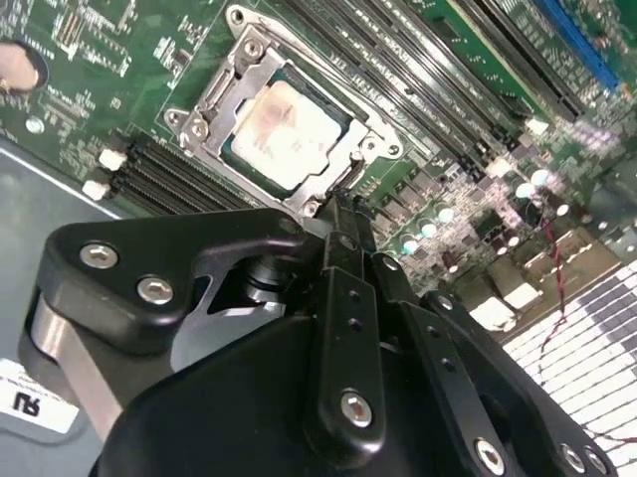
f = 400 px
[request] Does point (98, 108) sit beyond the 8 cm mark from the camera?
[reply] yes
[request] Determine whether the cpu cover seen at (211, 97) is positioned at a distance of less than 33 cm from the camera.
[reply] yes
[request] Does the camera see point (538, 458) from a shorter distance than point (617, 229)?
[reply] yes
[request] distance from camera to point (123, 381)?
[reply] 6.4 cm
